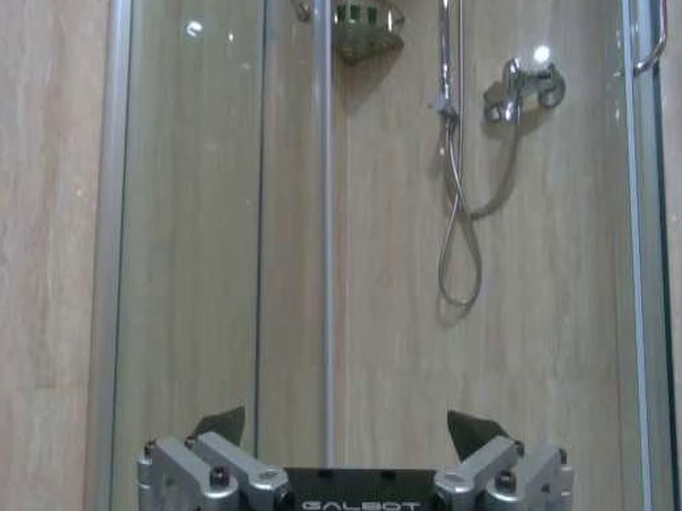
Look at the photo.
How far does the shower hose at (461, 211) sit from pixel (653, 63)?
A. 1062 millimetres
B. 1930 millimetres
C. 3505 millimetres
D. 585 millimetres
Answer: D
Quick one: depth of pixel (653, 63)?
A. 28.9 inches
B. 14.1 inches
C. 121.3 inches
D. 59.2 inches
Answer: A
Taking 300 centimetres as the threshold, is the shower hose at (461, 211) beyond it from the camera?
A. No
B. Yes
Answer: A
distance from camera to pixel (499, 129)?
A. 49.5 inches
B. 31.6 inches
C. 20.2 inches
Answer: A
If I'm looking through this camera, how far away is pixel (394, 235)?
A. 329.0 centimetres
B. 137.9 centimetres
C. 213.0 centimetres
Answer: B
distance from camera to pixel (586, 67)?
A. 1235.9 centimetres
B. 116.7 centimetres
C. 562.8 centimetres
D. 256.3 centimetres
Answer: B
